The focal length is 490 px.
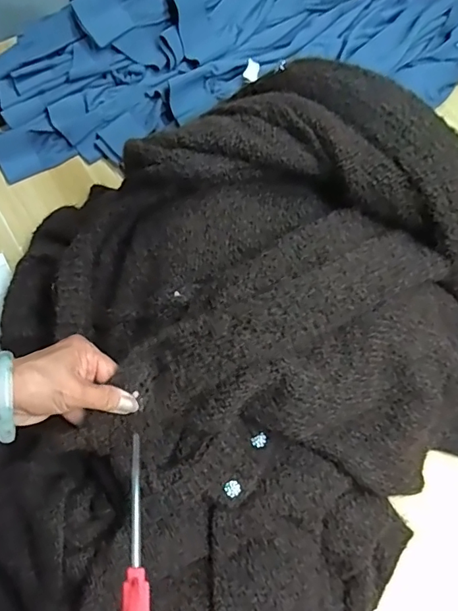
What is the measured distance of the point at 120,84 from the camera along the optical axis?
72.9 cm

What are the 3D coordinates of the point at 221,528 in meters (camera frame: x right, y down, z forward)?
(-0.008, 0.219, 0.475)

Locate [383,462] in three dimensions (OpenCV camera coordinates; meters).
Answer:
(0.145, 0.152, 0.492)

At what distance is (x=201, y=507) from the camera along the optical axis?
1.567ft

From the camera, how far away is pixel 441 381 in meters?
0.499

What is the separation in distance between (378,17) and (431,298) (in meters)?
0.511

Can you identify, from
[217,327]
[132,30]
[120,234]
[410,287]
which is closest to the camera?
[217,327]

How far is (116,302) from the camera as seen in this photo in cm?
47.4

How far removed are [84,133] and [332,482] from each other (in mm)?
575

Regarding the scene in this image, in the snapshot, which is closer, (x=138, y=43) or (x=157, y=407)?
(x=157, y=407)

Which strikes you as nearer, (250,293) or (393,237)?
(250,293)

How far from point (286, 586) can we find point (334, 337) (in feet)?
0.784

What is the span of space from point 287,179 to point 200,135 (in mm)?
91

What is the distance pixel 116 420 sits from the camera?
410 mm

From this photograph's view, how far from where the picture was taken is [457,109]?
2.792 feet

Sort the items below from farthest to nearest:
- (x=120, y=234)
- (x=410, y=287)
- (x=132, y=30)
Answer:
1. (x=132, y=30)
2. (x=120, y=234)
3. (x=410, y=287)

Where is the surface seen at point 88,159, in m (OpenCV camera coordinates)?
(-0.213, -0.218, 0.726)

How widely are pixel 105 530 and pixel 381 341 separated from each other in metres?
0.325

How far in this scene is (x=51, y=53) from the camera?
0.729 meters

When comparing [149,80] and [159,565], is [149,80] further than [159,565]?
Yes

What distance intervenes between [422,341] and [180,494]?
268 millimetres

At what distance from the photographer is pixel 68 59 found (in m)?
0.727

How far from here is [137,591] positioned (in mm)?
286
